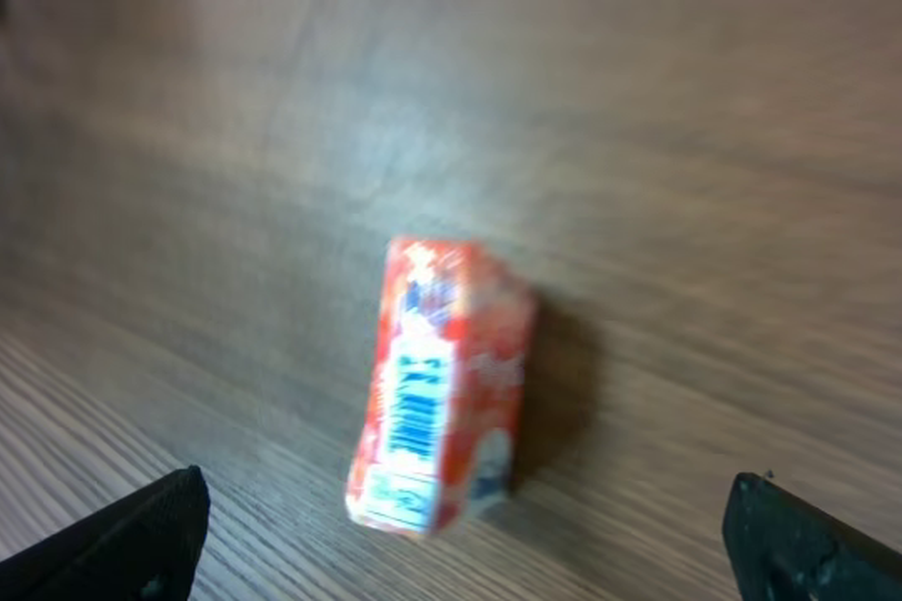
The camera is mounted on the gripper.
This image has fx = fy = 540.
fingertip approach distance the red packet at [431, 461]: 3.0 cm
